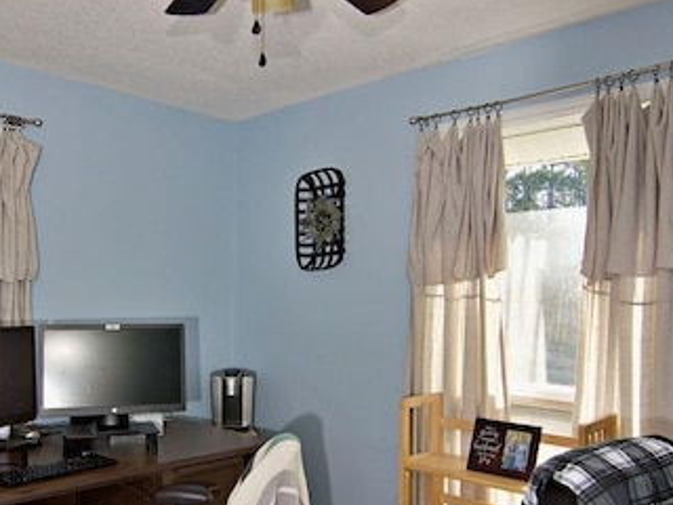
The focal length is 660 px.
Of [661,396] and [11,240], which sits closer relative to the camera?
[661,396]

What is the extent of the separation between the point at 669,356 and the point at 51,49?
271 cm

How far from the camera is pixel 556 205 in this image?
289cm

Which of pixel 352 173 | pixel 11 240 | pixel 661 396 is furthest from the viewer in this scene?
pixel 352 173

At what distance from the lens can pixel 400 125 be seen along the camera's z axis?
3.25 metres

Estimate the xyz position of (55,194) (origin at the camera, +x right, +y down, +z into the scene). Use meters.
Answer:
(-1.38, -0.28, 3.10)

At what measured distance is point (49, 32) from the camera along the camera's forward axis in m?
2.64

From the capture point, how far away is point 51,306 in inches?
120

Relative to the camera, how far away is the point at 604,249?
2.54m

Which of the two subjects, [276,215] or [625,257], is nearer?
[625,257]

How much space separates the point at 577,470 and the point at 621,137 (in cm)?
141

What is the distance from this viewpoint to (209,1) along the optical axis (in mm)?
1874

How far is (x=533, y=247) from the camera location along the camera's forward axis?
2945mm

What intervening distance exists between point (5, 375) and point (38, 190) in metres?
1.00

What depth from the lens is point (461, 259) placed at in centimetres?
289

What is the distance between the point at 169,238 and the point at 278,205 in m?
0.65

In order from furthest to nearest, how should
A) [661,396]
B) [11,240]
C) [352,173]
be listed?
[352,173] → [11,240] → [661,396]

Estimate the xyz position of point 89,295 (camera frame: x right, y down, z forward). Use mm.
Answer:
(-1260, 218, 3202)

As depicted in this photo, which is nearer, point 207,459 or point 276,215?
point 207,459

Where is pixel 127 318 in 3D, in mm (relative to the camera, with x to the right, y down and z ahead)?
(-1118, 352, 3369)

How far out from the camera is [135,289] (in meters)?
3.42

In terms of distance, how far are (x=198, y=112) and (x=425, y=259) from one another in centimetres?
165

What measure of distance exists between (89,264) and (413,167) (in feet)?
5.46
